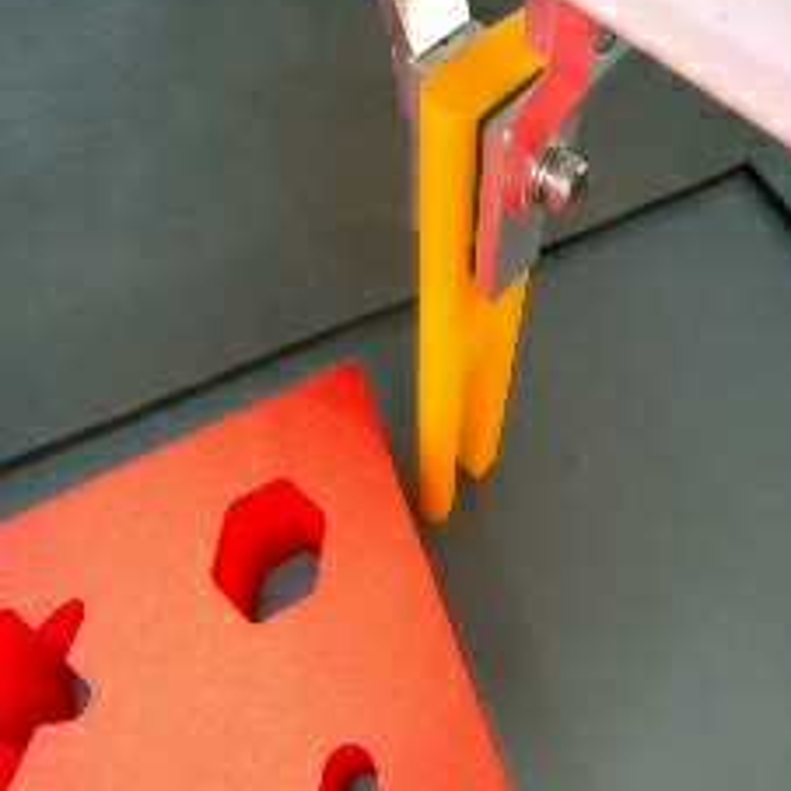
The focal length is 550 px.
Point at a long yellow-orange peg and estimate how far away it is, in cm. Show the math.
Position in the image: (467, 341)
Opposite edges: (453, 503), (484, 35)
Span in pixels = sqrt((484 - 453)^2 + (503 - 35)^2) = 469 px
Actual span: about 14.4 cm
Distance from the camera = focal length * actual span / span in pixels = 550 * 14.4 / 469 = 16.9 cm
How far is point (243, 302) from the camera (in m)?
0.249
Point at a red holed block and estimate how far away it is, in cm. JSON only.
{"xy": [169, 554], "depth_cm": 17.0}
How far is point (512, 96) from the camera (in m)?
0.124
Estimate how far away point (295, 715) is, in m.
0.150
